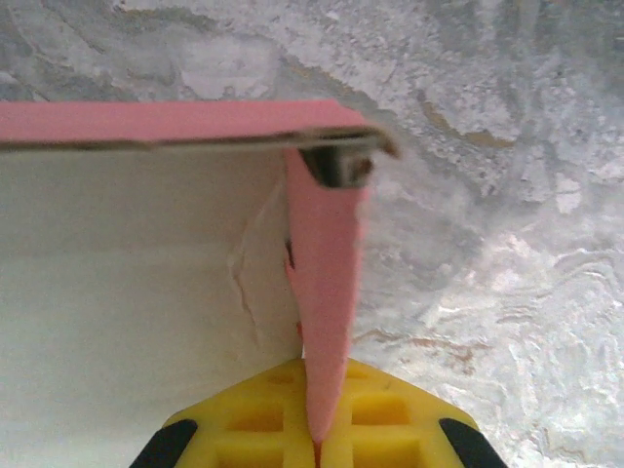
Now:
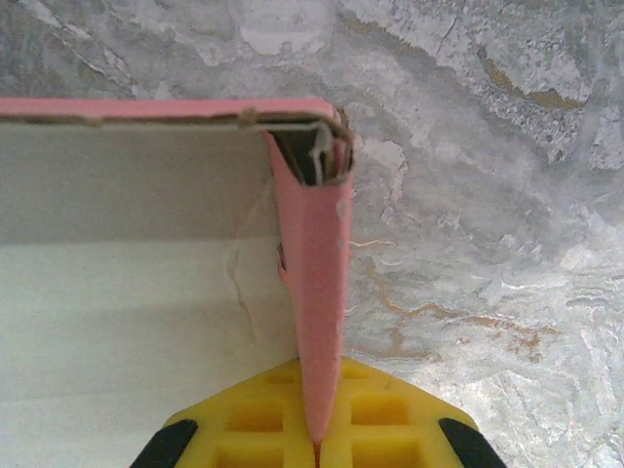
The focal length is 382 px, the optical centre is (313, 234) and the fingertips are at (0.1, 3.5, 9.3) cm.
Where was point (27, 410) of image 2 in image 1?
out of view
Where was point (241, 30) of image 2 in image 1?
[182, 75]
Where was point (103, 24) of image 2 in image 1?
[31, 68]
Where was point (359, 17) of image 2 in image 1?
[302, 61]
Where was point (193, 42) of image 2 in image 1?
[131, 86]
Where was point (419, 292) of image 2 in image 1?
[363, 320]
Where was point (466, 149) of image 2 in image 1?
[406, 187]
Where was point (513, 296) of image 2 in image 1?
[449, 318]
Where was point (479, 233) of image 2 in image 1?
[418, 263]
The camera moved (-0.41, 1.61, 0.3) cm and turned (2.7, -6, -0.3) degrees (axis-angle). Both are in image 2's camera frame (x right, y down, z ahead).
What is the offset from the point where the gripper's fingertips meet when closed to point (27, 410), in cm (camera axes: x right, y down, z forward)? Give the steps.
In image 1: out of view, so can't triangulate
Estimated depth: about 10.5 cm
Right of the camera = (x - centre x) * depth / focal length = (27 - 313) * 10.5 / 382 = -7.9 cm
Down from the camera = (y - centre y) * depth / focal length = (410 - 234) * 10.5 / 382 = 4.8 cm
From the fingertips = (right, down, depth) - fingertips = (-7.9, 4.8, 10.5) - (0.1, 3.5, 9.3) = (-8.0, 1.3, 1.2) cm
Is that point where the fingertips would close? no
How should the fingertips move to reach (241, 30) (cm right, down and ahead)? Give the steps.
In image 1: (182, 75)
Lens distortion: small
Corrected for the turn = (182, 75) rotated by (-2.7, 6, 0.3) degrees = (228, 99)
Parallax in y = 99 - 30 = 69 px
Pixels from centre = 99 - 234 = -135 px
Depth = (focal length * move down - pixels from centre * move ahead) / parallax = (382 * 1.61 - (-135) * 0.3) / 69 = (615.02 - (-40.5)) / 69 = 655.52 / 69 = 9.5 cm
Right of the camera = (x - centre x) * depth / focal length = (241 - 313) * 9.5 / 382 = -1.8 cm
Down from the camera = (y - centre y) * depth / focal length = (30 - 234) * 9.5 / 382 = -5.1 cm
From the fingertips = (right, down, depth) - fingertips = (-1.8, -5.1, 9.5) - (0.1, 3.5, 9.3) = (-1.9, -8.6, 0.2) cm
Is that point where the fingertips would close? no
